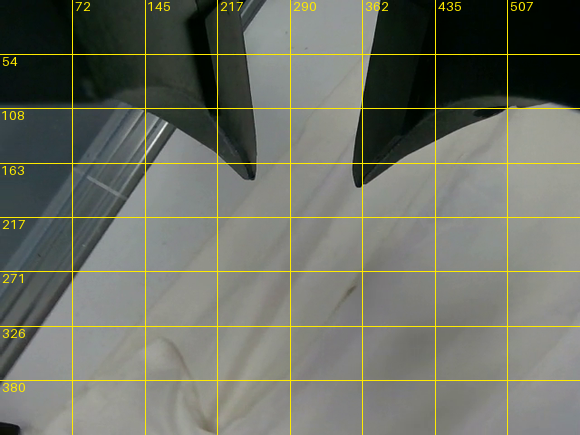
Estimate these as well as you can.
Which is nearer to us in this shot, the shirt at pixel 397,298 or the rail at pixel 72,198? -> shirt
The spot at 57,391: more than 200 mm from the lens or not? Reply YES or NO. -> YES
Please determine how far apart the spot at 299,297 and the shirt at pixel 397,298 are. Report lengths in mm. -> 68
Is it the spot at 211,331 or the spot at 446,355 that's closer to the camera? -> spot at 446,355
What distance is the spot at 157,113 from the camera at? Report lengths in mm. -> 83
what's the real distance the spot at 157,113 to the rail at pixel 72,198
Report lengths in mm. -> 380
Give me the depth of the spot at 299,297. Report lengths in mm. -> 255
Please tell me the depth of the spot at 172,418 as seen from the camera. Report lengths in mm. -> 248
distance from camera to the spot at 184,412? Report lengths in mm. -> 249
